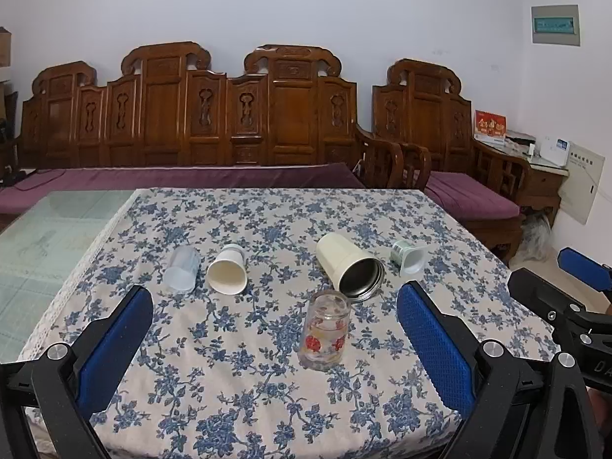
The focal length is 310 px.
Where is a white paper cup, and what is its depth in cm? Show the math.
Location: (228, 268)
Edges: (214, 259), (247, 283)
Span in the image = sqrt((247 - 214)^2 + (283 - 259)^2) = 41 px
Real span ≈ 7.0 cm
Depth = focal length * real span / span in the image = 310 * 7.0 / 41 = 52.9 cm
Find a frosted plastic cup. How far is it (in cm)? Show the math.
Location: (183, 269)
Edges: (167, 266), (198, 272)
Span in the image = sqrt((198 - 167)^2 + (272 - 266)^2) = 32 px
Real span ≈ 5.5 cm
Depth = focal length * real span / span in the image = 310 * 5.5 / 32 = 53.3 cm
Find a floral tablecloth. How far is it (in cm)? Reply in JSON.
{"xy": [257, 399], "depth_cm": 32.3}
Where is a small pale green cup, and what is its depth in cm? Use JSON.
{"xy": [410, 256], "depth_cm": 56.0}
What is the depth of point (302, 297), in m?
0.514
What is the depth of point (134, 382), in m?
0.324
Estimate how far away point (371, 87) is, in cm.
159.0
